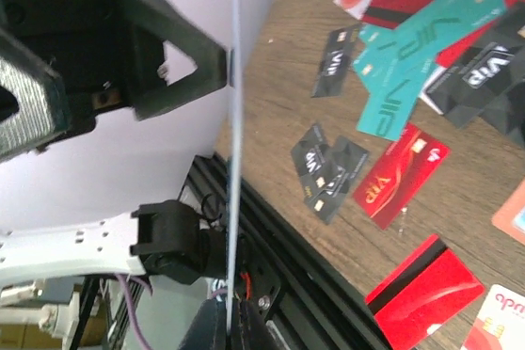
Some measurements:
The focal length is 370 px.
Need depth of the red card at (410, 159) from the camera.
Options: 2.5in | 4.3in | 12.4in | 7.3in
12.4in

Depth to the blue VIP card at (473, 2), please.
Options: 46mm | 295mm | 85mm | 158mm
295mm

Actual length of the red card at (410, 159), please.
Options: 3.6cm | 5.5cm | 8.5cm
8.5cm

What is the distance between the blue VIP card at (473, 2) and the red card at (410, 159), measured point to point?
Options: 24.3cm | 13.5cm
13.5cm

